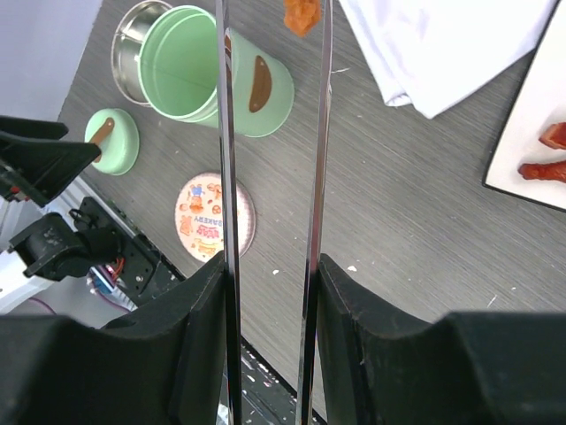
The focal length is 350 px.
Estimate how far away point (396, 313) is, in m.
0.080
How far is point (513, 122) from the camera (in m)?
0.332
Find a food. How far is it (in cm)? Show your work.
Position in the image: (553, 137)
Endpoints: (552, 125), (552, 147)
Apparent span = 147 - 125 = 22 px
True span ≈ 2.0 cm
Distance from the camera = focal length × true span / apparent span = 350 × 2.0 / 22 = 31.8 cm
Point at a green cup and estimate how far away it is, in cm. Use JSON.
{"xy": [178, 65], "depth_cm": 38.0}
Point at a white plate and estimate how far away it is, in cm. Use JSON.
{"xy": [539, 108], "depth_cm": 32.5}
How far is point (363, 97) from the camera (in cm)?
40.7
